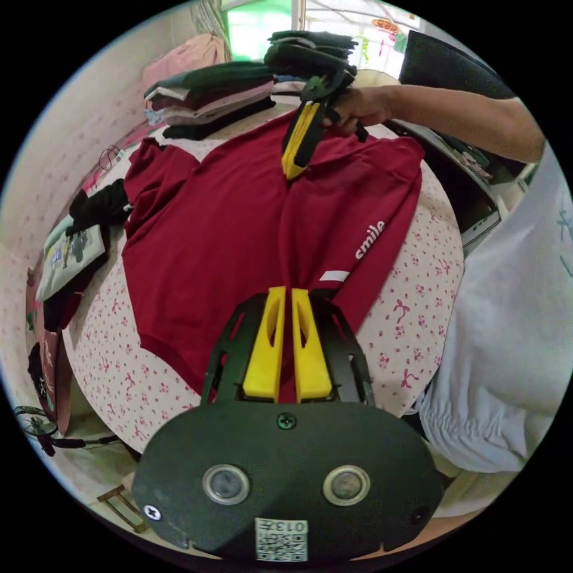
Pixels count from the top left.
which farther the surface at (216, 213) or the surface at (342, 279): surface at (216, 213)
the surface at (355, 156) z-depth (cm): 29.8
foreground pick, the surface at (240, 197) vs the surface at (147, 322): surface at (147, 322)
the surface at (438, 263) camera depth (cm): 24.0
spatial distance the surface at (355, 156) to the surface at (147, 322) (cm): 52.8
